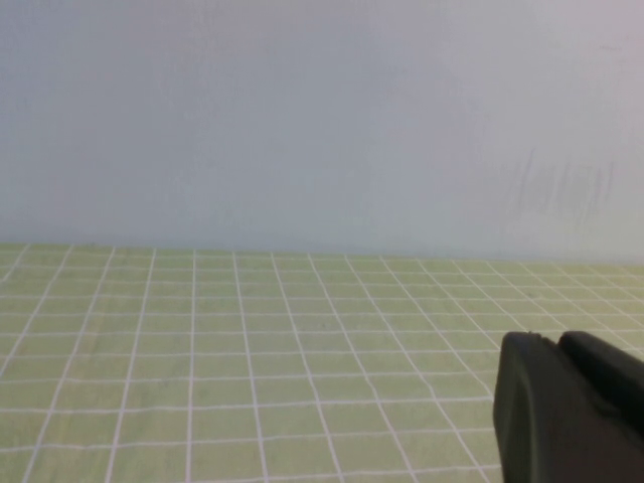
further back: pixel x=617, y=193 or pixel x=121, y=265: pixel x=617, y=193
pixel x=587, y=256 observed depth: 90.6 cm
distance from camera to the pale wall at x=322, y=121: 75.7 cm
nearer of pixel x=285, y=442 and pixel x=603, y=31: pixel x=285, y=442
